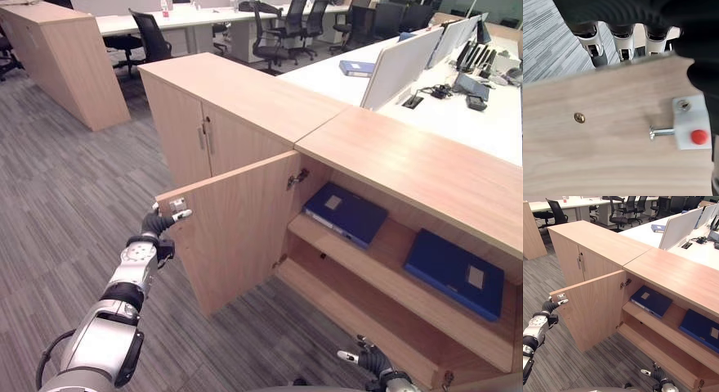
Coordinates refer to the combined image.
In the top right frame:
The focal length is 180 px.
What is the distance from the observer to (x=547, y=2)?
4.077ft

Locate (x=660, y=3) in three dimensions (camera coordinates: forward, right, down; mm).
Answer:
(64, 13, -31)

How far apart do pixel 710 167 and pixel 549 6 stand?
4.523ft

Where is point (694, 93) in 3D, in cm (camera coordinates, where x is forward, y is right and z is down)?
(9.4, 3.9, -0.2)

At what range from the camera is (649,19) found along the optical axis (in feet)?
0.251

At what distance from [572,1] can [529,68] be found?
3.361ft

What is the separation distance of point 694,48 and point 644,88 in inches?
1.74

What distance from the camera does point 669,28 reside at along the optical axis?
0.123 meters

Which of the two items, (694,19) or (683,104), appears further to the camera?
(683,104)

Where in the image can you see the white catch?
(690, 125)

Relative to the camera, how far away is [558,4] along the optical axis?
95mm

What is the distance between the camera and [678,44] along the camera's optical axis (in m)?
0.065

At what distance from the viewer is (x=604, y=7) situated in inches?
3.25

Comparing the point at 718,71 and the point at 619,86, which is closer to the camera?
the point at 718,71

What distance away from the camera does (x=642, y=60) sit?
9.8 centimetres

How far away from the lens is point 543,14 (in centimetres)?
118.5

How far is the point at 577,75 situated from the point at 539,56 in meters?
1.083

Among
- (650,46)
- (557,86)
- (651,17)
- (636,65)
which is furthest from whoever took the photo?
(650,46)
